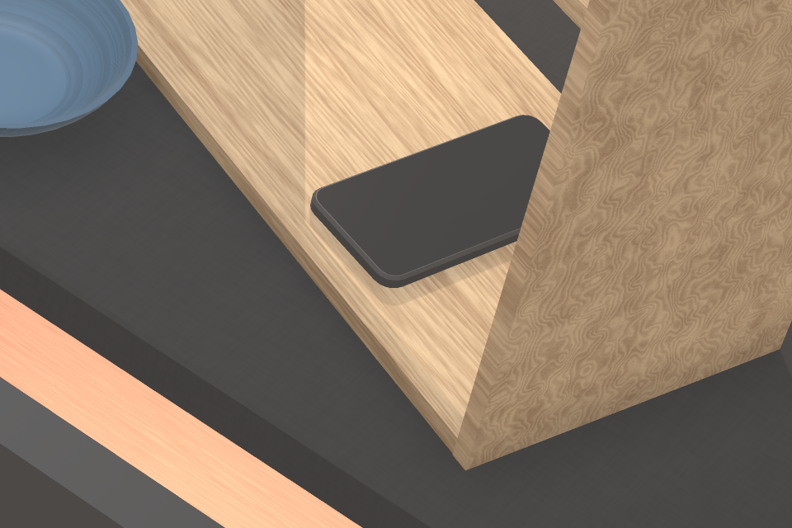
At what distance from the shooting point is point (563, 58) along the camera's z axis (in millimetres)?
1448

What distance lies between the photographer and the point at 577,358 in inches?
47.73

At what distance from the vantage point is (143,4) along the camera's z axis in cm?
139.9

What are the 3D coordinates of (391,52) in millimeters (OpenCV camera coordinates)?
(-2, -109, 1408)

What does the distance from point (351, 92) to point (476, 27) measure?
9.4 centimetres

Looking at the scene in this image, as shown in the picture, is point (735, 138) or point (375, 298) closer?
point (735, 138)

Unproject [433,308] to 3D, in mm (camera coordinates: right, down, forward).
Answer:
(18, 21, 1280)

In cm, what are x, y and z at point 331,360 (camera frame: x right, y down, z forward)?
(-3.0, 4.4, 125.8)

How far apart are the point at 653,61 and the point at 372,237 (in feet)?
0.81

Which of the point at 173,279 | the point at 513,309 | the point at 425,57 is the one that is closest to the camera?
the point at 513,309

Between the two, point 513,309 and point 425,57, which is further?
point 425,57

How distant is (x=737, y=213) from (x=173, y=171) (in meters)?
0.29

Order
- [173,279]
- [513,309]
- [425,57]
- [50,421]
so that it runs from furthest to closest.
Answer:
[425,57], [173,279], [513,309], [50,421]

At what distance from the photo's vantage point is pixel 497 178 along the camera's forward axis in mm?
1341

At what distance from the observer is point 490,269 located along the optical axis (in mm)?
1306

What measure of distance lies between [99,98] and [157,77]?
0.175ft

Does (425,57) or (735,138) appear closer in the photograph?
(735,138)

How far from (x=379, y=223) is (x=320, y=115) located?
0.09 m

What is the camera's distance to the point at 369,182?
132.1cm

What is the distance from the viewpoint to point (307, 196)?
4.325 feet

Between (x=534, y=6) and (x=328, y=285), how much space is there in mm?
267

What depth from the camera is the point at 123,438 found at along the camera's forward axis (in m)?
2.42

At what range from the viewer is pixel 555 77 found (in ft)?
4.71
